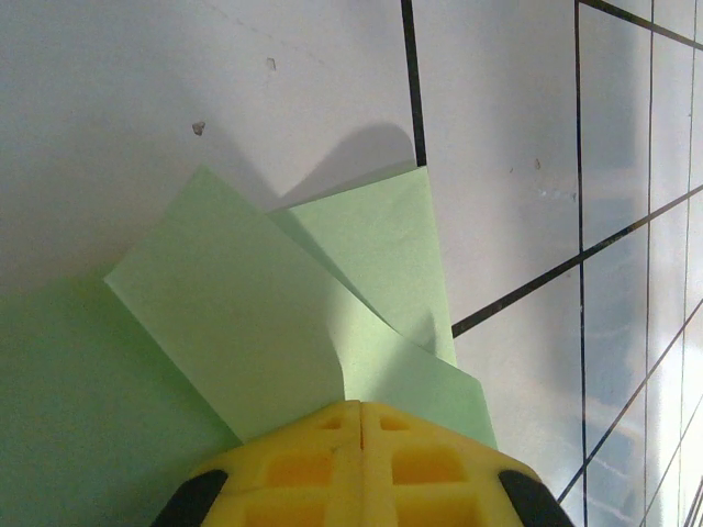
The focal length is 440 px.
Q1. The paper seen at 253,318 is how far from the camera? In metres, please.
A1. The camera is 0.076 m from the paper seen at 253,318.

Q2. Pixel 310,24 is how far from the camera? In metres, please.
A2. The camera is 0.082 m from pixel 310,24.

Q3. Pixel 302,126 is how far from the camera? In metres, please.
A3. The camera is 0.083 m from pixel 302,126.

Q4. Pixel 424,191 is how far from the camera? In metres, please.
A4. The camera is 0.108 m from pixel 424,191.

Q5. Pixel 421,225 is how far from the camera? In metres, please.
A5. The camera is 0.108 m from pixel 421,225.

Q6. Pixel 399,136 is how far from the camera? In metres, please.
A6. The camera is 0.101 m from pixel 399,136.

